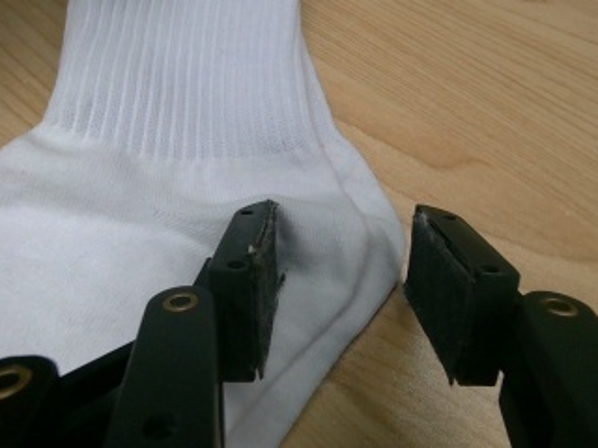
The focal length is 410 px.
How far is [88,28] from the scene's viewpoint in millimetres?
141

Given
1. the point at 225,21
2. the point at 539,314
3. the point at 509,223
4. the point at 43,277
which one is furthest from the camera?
the point at 225,21

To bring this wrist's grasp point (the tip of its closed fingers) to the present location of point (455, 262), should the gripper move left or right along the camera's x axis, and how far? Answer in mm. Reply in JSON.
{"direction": "right", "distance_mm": 17}

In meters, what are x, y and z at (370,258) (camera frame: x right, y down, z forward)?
(0.019, 0.009, 0.109)

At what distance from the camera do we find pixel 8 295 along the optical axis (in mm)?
95

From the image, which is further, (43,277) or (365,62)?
(365,62)

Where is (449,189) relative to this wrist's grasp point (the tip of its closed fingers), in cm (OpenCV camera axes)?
(3.5, -1.7, 1.4)

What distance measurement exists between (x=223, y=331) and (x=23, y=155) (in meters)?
0.093

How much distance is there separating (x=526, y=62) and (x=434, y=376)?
124mm

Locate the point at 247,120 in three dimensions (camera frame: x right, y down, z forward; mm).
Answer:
(-16, -33, 128)

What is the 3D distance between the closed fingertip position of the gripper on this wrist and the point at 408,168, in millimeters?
37

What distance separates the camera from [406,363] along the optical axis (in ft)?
0.337

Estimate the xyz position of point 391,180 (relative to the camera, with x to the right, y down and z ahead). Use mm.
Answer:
(29, -14, 126)

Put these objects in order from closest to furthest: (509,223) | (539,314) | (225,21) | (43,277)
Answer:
(539,314) → (43,277) → (509,223) → (225,21)

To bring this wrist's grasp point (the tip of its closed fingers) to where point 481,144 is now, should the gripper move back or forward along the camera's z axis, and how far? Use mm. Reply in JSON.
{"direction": "forward", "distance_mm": 22}

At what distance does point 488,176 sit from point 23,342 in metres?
0.133

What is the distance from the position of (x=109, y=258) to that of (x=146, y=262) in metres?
0.014

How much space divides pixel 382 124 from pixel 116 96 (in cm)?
8.7

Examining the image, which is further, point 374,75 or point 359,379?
point 374,75

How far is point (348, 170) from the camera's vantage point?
123 millimetres

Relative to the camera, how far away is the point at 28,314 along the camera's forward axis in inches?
3.54

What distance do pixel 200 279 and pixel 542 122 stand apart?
12.9cm

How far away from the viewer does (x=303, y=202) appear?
9.9 centimetres

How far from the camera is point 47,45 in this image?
145mm

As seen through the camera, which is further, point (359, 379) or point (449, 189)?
point (449, 189)

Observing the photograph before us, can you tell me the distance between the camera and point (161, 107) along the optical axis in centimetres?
13.1

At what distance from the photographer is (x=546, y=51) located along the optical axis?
0.509ft
